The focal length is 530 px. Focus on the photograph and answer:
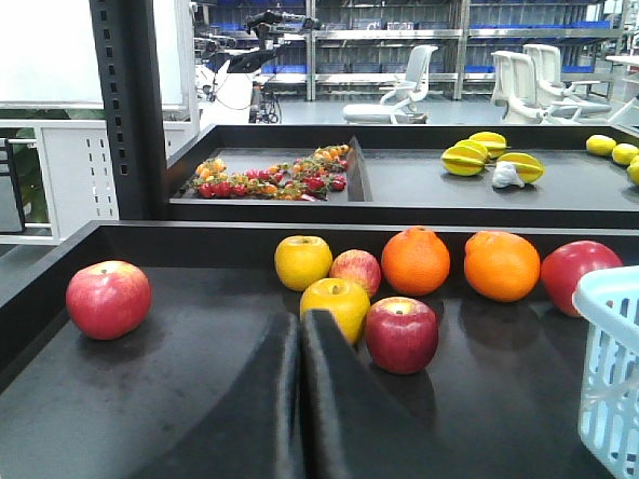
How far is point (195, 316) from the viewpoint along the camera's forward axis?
0.704 metres

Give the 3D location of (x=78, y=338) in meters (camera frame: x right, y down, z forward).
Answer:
(-0.293, 0.120, 0.652)

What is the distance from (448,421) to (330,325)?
1.521 ft

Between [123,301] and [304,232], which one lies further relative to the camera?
[304,232]

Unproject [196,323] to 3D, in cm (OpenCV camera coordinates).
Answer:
(-15.8, 10.8, 68.9)

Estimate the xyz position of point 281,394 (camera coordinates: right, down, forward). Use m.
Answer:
(-0.006, 0.024, 0.084)

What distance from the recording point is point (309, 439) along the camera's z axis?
0.099m

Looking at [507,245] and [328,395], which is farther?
[507,245]

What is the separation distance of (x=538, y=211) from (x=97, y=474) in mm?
741

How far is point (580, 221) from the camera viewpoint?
90.5 cm

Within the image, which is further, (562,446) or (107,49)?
(107,49)

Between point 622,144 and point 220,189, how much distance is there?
107.5 centimetres

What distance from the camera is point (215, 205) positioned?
35.77 inches

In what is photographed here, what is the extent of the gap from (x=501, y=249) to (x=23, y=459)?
0.581 metres

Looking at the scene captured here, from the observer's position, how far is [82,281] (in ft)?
2.021

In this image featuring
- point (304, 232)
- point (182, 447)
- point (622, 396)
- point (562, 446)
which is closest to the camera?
point (182, 447)

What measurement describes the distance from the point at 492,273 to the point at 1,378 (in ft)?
1.943

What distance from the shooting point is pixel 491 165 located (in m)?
1.400

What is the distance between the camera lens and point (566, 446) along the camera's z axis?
50.1 centimetres

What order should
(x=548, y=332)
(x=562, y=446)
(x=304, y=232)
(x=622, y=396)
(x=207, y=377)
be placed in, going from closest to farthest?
(x=622, y=396) → (x=562, y=446) → (x=207, y=377) → (x=548, y=332) → (x=304, y=232)

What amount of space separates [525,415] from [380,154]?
1.070 metres

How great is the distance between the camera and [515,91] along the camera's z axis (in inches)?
116.45

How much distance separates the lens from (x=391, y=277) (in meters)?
0.750
